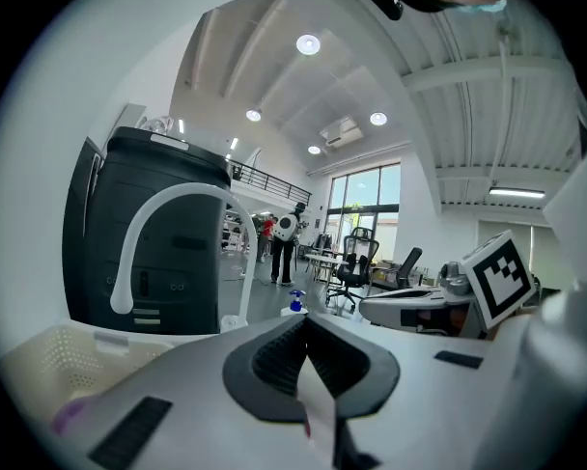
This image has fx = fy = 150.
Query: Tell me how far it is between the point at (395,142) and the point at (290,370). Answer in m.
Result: Estimated: 5.812 metres.
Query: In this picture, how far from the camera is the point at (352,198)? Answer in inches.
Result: Roughly 217.3 inches.
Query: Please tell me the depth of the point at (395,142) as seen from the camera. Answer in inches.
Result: Roughly 145.2 inches from the viewpoint.
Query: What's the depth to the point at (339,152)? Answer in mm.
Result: It's 5561 millimetres away.
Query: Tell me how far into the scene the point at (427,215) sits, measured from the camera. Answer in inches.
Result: About 121.2 inches from the camera.
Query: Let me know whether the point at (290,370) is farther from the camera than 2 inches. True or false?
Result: True.
